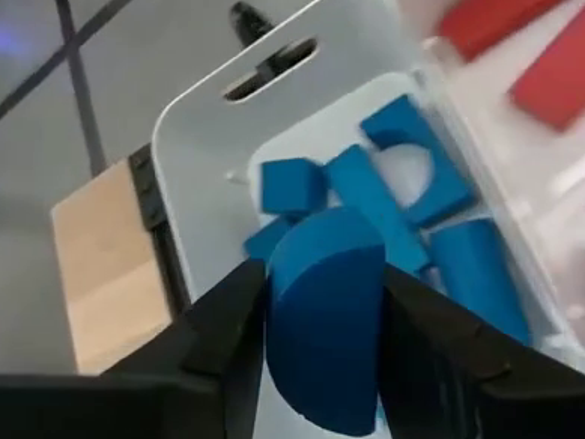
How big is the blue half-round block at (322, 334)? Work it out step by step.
Physical size ≈ 4.2 cm
Edges: (317, 424), (331, 209)
Size in the image = sqrt((331 - 317)^2 + (424 - 209)^2) = 215 px
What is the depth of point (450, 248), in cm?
22.2
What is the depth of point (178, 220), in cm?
24.5
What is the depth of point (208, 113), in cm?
27.0
